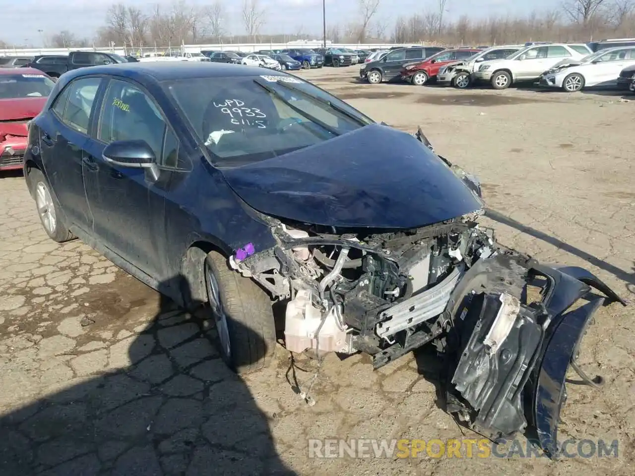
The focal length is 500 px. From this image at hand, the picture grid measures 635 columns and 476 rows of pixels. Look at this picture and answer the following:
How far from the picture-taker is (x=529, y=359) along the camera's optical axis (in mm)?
2498

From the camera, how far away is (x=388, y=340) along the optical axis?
9.05 ft

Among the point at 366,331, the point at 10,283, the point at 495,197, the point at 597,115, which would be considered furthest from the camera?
the point at 597,115

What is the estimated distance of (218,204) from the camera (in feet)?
9.40

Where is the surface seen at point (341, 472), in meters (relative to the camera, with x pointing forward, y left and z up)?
(2.43, -0.12, -1.15)

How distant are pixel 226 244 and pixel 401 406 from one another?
1.36 m

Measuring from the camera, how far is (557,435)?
2570mm

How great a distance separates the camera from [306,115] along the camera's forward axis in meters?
3.84

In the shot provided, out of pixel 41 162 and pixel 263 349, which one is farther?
pixel 41 162

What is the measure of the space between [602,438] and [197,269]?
2.45 metres

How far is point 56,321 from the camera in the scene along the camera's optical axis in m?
3.77

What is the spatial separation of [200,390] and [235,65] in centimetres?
268

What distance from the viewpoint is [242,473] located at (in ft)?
7.89

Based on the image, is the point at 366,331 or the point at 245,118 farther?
the point at 245,118

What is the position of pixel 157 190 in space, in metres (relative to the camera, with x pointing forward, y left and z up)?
(3.22, 1.04, 0.31)

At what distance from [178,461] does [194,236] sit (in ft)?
4.06

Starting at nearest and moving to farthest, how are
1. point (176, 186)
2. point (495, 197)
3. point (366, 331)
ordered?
point (366, 331)
point (176, 186)
point (495, 197)

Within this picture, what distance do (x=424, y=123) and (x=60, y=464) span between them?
11398mm

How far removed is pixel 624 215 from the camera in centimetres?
557

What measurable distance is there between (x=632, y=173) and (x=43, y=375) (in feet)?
25.7

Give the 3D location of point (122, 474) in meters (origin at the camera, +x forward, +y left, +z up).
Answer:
(2.40, 0.94, -1.15)

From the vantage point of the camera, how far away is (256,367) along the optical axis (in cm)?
305
